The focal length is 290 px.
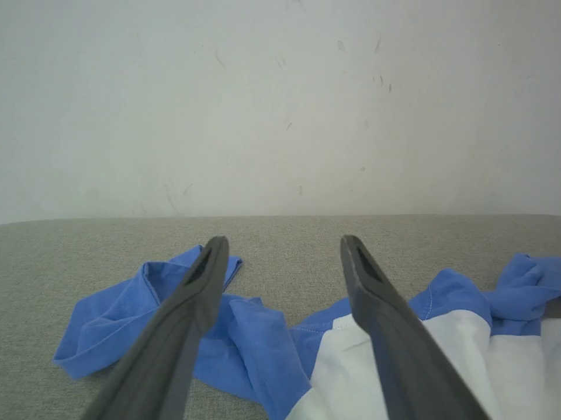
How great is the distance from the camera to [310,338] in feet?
0.73

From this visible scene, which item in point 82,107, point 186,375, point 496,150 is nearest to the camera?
point 186,375

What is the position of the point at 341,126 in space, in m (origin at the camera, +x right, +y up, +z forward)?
(0.114, 0.157, 0.537)

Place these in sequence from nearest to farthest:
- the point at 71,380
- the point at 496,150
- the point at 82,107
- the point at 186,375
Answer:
the point at 186,375
the point at 71,380
the point at 82,107
the point at 496,150

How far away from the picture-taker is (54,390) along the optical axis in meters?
0.20

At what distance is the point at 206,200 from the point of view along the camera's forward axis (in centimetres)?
59.4

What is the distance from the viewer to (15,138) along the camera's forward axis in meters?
0.52

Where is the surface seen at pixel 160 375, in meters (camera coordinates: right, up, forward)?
(-0.026, -0.036, 0.063)

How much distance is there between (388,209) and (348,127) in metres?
0.21

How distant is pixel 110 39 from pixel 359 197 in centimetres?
52.4

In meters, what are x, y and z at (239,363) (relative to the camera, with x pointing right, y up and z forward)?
(-0.028, -0.106, 0.202)

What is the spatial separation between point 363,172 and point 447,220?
0.19 metres

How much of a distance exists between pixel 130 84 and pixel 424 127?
1.758 feet

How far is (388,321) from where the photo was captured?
2.71 inches

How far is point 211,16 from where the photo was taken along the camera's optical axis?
1.473ft

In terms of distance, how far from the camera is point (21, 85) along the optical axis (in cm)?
48.0

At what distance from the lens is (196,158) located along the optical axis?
554 millimetres

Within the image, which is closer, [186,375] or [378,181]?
[186,375]

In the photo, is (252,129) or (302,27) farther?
(252,129)

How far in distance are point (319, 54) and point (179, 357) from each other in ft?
1.69

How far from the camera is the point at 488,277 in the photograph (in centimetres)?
31.2

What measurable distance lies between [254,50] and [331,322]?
17.12 inches

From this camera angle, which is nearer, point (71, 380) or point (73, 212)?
point (71, 380)
